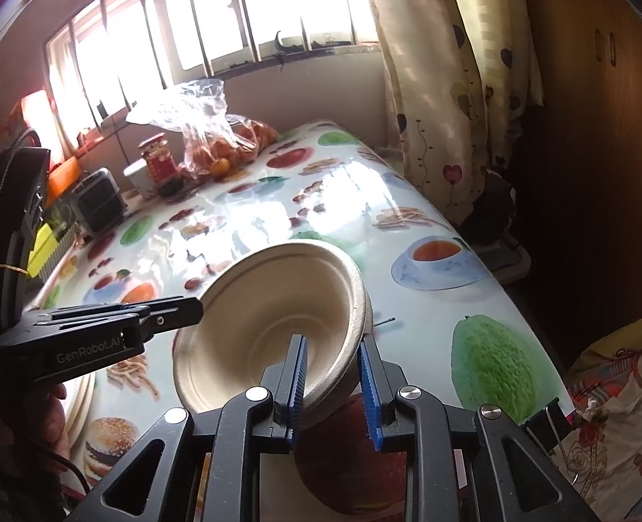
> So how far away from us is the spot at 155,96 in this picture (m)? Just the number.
0.46
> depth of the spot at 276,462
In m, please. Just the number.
0.13
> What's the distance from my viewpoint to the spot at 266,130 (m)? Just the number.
0.56
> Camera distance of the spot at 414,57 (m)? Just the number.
0.39
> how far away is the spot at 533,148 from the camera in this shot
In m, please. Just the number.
0.61
